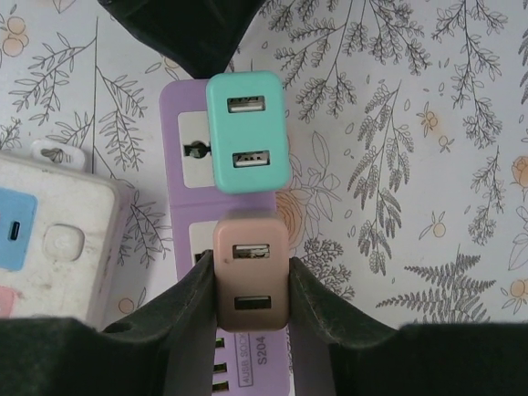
With left and right reversed by mistake, which of the white strip near [46, 237] or the purple strip near [183, 96] would be picked as 'the one on the right'? Answer in JSON.
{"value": "the white strip"}
In pixel coordinates, is x of the pink plug near [252, 264] minus x of the white strip near [46, 237] negative or positive? Answer in JSON.
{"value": "positive"}
